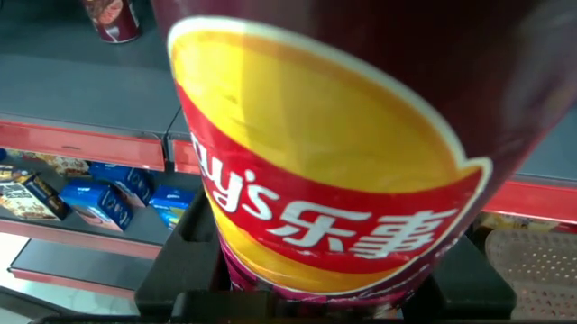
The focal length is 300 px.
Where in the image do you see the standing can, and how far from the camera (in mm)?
(114, 18), 461 mm

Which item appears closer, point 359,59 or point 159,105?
point 359,59

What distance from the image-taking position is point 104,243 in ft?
2.339

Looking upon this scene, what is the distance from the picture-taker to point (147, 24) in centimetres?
52.0

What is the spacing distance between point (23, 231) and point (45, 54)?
0.532 m

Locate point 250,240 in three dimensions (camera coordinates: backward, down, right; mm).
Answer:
(-64, 17, -8)

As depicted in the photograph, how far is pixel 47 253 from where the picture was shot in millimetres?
1085

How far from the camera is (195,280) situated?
0.244ft

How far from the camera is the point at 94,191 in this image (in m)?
0.638

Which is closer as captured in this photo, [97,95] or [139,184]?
[97,95]

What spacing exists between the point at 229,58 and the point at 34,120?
1.554 ft

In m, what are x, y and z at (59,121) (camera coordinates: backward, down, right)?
(-0.389, -0.054, -0.304)

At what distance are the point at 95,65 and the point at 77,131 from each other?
0.145 metres

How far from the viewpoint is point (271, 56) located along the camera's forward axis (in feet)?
0.125

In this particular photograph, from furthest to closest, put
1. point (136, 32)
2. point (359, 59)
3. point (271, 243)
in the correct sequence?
1. point (136, 32)
2. point (271, 243)
3. point (359, 59)

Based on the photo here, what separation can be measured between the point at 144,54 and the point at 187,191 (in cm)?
28.1

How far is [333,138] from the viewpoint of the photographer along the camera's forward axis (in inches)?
1.70

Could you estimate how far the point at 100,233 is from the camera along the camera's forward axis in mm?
705
